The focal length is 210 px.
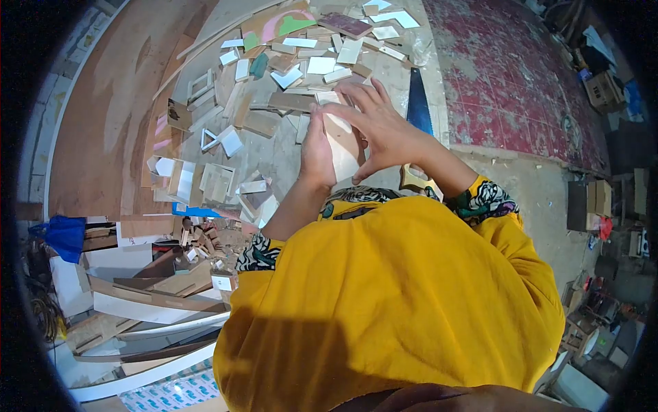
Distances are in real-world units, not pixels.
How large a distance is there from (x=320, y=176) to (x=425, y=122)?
0.439 meters

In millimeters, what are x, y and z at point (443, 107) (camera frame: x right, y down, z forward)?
(322, -331, 547)

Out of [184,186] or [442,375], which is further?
[184,186]

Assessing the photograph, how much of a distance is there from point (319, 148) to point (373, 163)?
84mm

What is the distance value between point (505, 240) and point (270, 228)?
1.143 feet

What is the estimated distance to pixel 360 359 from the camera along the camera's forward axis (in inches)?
5.78

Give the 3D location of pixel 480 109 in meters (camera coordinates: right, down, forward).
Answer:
(0.945, -0.699, 1.069)

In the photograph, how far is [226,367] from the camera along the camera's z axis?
0.152 meters

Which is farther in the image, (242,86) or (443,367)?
(242,86)

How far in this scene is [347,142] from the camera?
305 mm

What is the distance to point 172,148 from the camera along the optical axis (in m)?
0.622

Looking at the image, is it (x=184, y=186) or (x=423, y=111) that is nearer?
(x=423, y=111)

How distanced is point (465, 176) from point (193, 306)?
1577 mm

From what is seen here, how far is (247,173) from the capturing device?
603 millimetres

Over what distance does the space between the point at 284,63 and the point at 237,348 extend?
2.464 ft

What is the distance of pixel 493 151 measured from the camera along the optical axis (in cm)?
111.2

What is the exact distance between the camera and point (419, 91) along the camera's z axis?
0.547 metres

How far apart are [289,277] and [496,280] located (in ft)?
0.745

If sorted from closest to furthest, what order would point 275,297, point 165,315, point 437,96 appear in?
1. point 275,297
2. point 437,96
3. point 165,315

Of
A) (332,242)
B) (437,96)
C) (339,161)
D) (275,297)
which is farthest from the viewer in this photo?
(437,96)

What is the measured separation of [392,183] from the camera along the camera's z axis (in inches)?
22.40

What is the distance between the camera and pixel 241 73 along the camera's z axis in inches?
22.04

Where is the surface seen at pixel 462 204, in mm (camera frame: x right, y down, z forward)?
(198, -14, 303)
